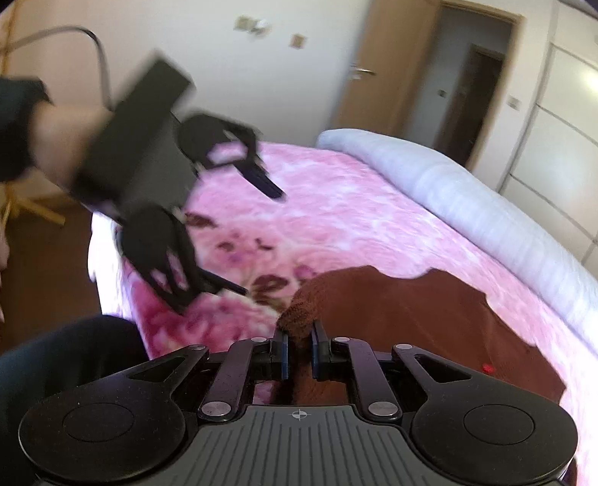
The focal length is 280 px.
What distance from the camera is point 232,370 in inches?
2.84

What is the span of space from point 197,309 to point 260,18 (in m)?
1.614

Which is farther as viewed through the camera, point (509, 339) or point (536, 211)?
point (536, 211)

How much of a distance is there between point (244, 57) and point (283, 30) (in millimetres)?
294

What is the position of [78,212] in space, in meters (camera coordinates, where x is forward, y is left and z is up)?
(1.116, 1.127, 0.176)

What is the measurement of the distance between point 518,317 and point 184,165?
24.33 inches

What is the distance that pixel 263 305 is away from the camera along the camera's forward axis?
0.289 m

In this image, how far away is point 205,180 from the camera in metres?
0.478

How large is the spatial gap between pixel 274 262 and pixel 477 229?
611 mm

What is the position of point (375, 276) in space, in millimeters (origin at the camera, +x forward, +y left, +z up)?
(369, -102, -44)

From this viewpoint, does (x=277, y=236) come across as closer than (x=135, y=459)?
No

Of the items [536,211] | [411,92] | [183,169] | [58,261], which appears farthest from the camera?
[411,92]

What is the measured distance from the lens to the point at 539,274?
0.530 metres

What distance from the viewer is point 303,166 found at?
0.730 m

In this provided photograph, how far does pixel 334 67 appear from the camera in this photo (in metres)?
1.678

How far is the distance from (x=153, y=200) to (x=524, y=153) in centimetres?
225.5

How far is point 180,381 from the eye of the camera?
0.205 feet

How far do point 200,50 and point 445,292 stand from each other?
149.5cm

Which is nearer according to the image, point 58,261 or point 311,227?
point 311,227

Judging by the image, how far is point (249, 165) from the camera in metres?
0.204

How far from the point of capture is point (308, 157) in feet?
2.698

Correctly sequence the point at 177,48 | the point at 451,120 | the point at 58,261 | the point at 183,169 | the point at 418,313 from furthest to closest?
1. the point at 451,120
2. the point at 177,48
3. the point at 58,261
4. the point at 418,313
5. the point at 183,169

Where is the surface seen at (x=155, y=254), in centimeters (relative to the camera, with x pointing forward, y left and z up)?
(16.6, 9.3, -0.7)
